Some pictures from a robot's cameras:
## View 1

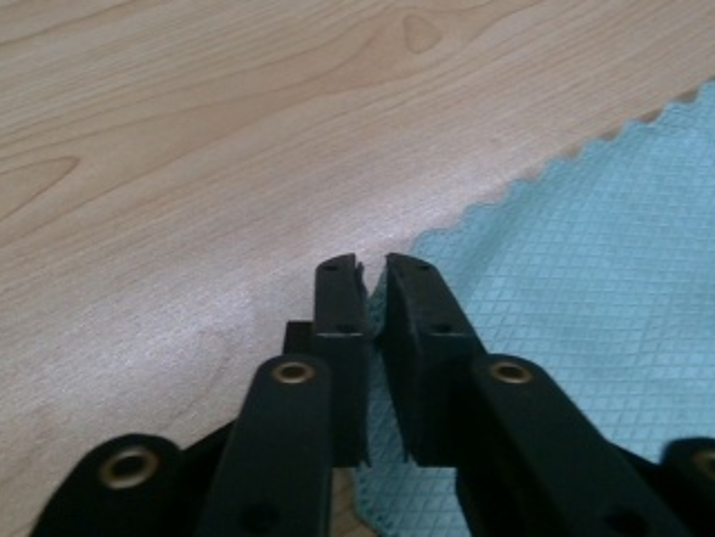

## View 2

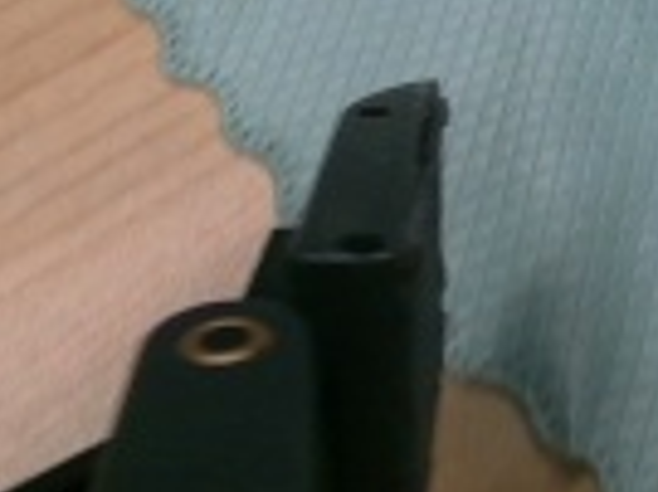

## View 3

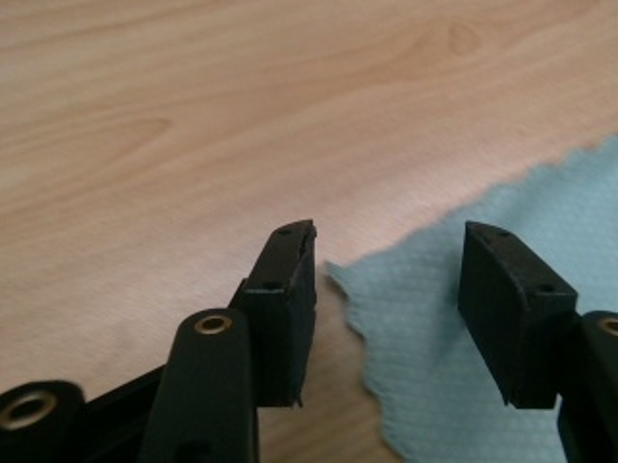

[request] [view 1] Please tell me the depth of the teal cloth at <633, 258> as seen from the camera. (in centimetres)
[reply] The teal cloth at <633, 258> sits about 10.7 centimeters away.
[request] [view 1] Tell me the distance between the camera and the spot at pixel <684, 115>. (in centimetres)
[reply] The depth is 14.3 centimeters.
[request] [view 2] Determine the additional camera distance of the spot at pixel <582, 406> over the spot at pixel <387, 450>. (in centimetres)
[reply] Something like 4.3 centimeters.
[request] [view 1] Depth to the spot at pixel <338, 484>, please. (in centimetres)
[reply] 8.7 centimeters.
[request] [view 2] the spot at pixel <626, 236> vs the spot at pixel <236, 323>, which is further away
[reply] Probably the spot at pixel <626, 236>.
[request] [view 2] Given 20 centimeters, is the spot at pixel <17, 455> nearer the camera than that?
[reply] Yes
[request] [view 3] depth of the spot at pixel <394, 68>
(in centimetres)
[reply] Approximately 14.2 centimeters.
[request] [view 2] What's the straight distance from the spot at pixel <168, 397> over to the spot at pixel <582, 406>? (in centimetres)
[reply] Best guess: 6.7 centimeters.
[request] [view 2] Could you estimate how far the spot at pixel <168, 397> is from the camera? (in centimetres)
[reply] I'd say 6.8 centimeters.
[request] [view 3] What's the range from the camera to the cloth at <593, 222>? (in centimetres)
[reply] About 11.5 centimeters from the camera.
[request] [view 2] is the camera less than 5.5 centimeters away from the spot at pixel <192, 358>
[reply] No
